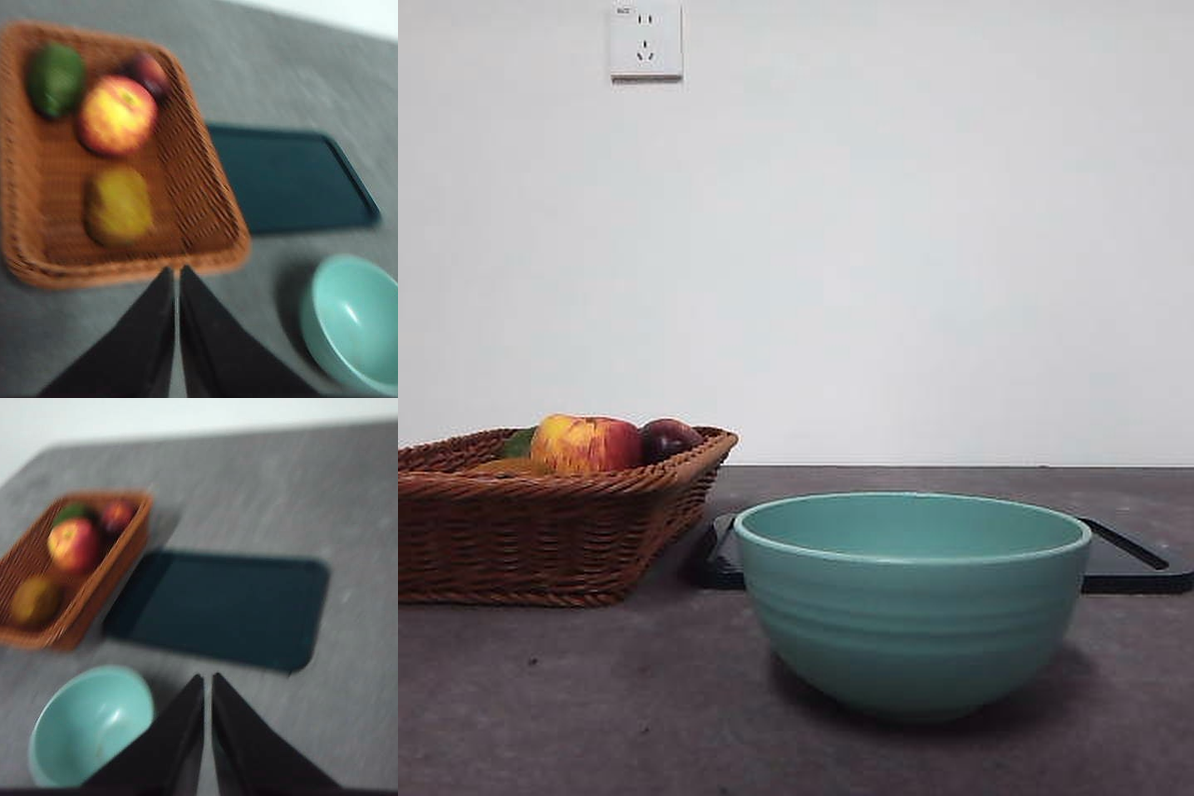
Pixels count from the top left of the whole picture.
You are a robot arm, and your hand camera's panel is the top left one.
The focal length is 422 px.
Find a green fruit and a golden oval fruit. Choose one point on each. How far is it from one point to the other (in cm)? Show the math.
Green fruit: at (56, 79), depth ≈ 39.8 cm
Golden oval fruit: at (119, 206), depth ≈ 34.0 cm
Offset in the image plane ≈ 13.3 cm
Depth offset = 39.8 − 34.0 = 5.8 cm
Distance = √(offset in the image plane² + depth offset²) = √(13.3² + 5.8²) = 14.5 cm
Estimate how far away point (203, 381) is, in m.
0.09
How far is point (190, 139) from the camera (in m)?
0.43
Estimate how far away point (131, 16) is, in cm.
63.3
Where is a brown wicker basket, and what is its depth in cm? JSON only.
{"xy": [22, 234], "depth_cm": 28.8}
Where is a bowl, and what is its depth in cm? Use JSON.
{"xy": [367, 325], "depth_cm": 42.3}
